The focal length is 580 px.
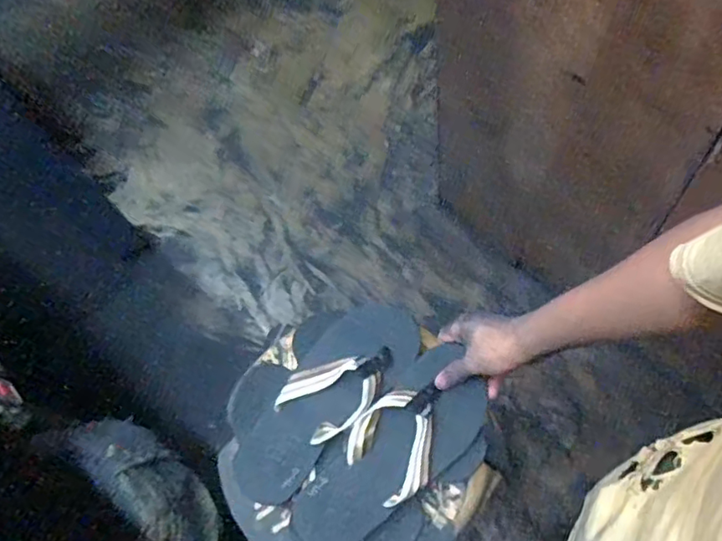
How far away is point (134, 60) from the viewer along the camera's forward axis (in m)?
1.88

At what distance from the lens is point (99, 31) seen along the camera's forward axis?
1.85 m

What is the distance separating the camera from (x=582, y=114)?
960mm

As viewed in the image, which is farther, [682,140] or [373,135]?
[373,135]

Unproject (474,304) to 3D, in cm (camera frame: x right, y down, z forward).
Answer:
(29.6, 8.9, 149.3)

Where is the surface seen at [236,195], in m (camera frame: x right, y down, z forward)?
(-0.358, -0.216, 1.722)

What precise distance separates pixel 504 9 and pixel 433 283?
776mm

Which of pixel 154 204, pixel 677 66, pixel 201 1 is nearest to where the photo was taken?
pixel 677 66

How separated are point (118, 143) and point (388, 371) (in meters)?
1.42

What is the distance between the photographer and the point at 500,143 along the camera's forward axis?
117.9 centimetres

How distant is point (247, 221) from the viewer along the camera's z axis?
1687 mm

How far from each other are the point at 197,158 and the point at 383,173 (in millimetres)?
563

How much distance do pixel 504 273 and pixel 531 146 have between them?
442mm

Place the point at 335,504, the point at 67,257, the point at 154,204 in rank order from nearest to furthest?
1. the point at 335,504
2. the point at 67,257
3. the point at 154,204

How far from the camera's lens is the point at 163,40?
6.298ft

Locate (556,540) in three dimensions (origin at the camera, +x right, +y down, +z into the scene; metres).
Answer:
(0.422, 0.582, 1.212)

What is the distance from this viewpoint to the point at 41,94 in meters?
1.65

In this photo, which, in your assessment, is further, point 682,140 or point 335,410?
point 682,140

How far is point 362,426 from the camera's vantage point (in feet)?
1.99

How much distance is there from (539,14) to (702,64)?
23.4cm

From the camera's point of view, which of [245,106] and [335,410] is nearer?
[335,410]

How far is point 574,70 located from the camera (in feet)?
2.90

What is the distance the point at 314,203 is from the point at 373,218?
179 mm
